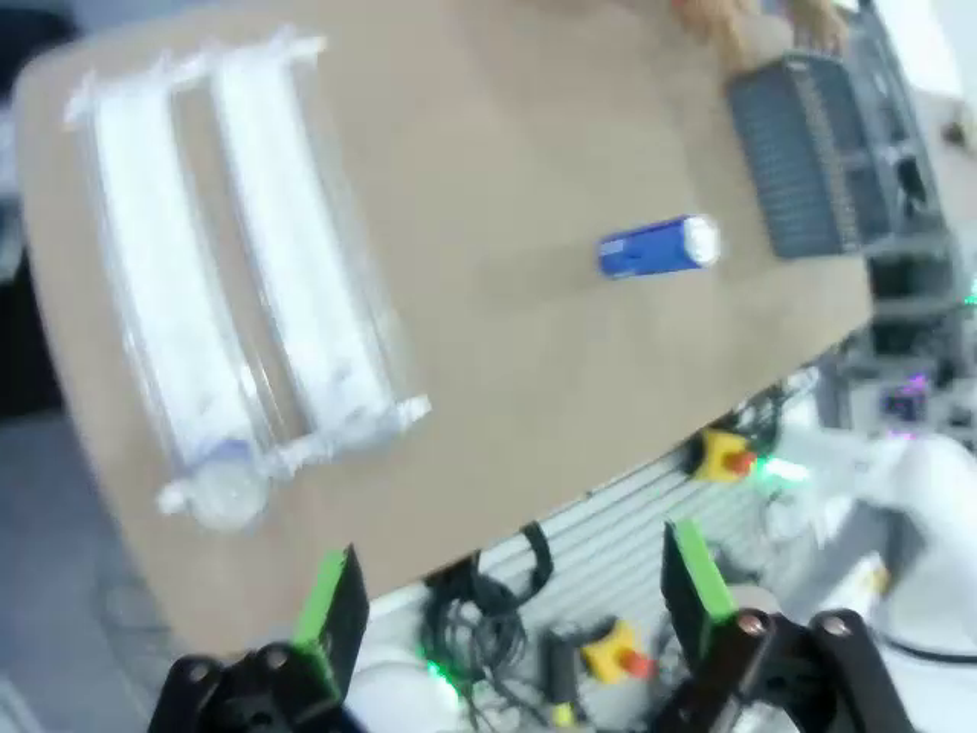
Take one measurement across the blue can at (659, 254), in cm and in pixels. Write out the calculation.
True span ≈ 4.8 cm
Edges: (656, 224), (662, 273)
Span in the image = √((662 - 656)² + (273 - 224)²) = 49 px
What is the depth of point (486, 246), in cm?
52.4
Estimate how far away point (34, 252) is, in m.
0.33
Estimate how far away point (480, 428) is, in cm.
53.2
